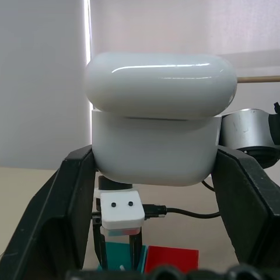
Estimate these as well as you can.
Q1. Where along the depth axis is point (229, 233), counting from the camera?
A1. 8.0 cm

Q2. What depth does the camera see point (164, 172) at?
A2. 9.0 cm

Q3. Give me the range from the camera to point (230, 138).
A3. 29.7 cm

Q4. At what distance from the camera does the white case near (156, 125) appear?
A4. 8.3 cm

Q5. Point (146, 144) to the white case near (156, 125), how far?
A5. 0.9 cm

Q6. Point (130, 71) and point (103, 244): distance?
A6. 27.9 cm

Q7. Which one is more in the foreground, point (103, 244) or point (130, 71)?
A7. Point (130, 71)

Q8. Point (77, 192) is how far from the camera?
A8. 6.5 cm

